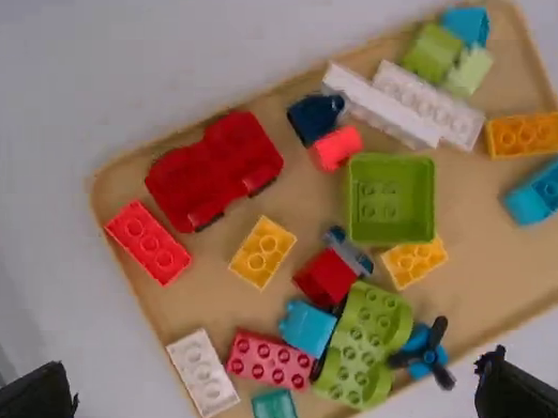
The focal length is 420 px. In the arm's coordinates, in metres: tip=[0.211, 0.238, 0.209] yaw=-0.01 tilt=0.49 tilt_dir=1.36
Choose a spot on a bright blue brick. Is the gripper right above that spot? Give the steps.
Bright blue brick: pixel (542, 191)
Where the gripper would land: (242, 282)
Error right in the picture ≈ 0.243 m
Error up in the picture ≈ 0.070 m
Picture right, in the arm's axes = (cos(yaw), sin(yaw)) = (cos(-0.01), sin(-0.01)) = (1.000, -0.010)
Picture up, in the arm's axes = (-sin(yaw), cos(yaw)) = (0.010, 1.000)
Move = error right × picture right + error up × picture up = 0.243 × (1.000, -0.010) + 0.070 × (0.010, 1.000) = (0.244, 0.068) m
Target = tip + move = (0.211, 0.238) + (0.244, 0.068) = (0.455, 0.306) m
Distance to move = √(0.244² + 0.068²) = 0.253 m
Lined up (within 0.02 m)? 0.253 ≥ 0.02, so no
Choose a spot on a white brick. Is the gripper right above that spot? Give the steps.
White brick: pixel (201, 374)
Where the gripper would land: (242, 282)
Error right in the picture ≈ -0.031 m
Error up in the picture ≈ -0.070 m
Picture right, in the arm's axes = (cos(yaw), sin(yaw)) = (cos(-0.01), sin(-0.01)) = (1.000, -0.010)
Picture up, in the arm's axes = (-sin(yaw), cos(yaw)) = (0.010, 1.000)
Move = error right × picture right + error up × picture up = -0.031 × (1.000, -0.010) + (-0.070) × (0.010, 1.000) = (-0.032, -0.070) m
Target = tip + move = (0.211, 0.238) + (-0.032, -0.070) = (0.179, 0.168) m
Distance to move = √((-0.032)² + (-0.070)²) = 0.077 m
Lined up (within 0.02 m)? 0.077 ≥ 0.02, so no
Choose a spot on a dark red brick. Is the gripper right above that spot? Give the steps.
Dark red brick: pixel (269, 358)
Where the gripper would land: (242, 282)
Error right in the picture ≈ 0.020 m
Error up in the picture ≈ -0.057 m
Picture right, in the arm's axes = (cos(yaw), sin(yaw)) = (cos(-0.01), sin(-0.01)) = (1.000, -0.010)
Picture up, in the arm's axes = (-sin(yaw), cos(yaw)) = (0.010, 1.000)
Move = error right × picture right + error up × picture up = 0.020 × (1.000, -0.010) + (-0.057) × (0.010, 1.000) = (0.019, -0.057) m
Target = tip + move = (0.211, 0.238) + (0.019, -0.057) = (0.230, 0.181) m
Distance to move = √(0.019² + (-0.057)²) = 0.060 m
Lined up (within 0.02 m)? 0.060 ≥ 0.02, so no
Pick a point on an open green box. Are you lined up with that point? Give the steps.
Open green box: pixel (389, 200)
Where the gripper would land: (242, 282)
Error right in the picture ≈ 0.112 m
Error up in the picture ≈ 0.063 m
Picture right, in the arm's axes = (cos(yaw), sin(yaw)) = (cos(-0.01), sin(-0.01)) = (1.000, -0.010)
Picture up, in the arm's axes = (-sin(yaw), cos(yaw)) = (0.010, 1.000)
Move = error right × picture right + error up × picture up = 0.112 × (1.000, -0.010) + 0.063 × (0.010, 1.000) = (0.113, 0.062) m
Target = tip + move = (0.211, 0.238) + (0.113, 0.062) = (0.324, 0.300) m
Distance to move = √(0.113² + 0.062²) = 0.129 m
Lined up (within 0.02 m)? 0.129 ≥ 0.02, so no
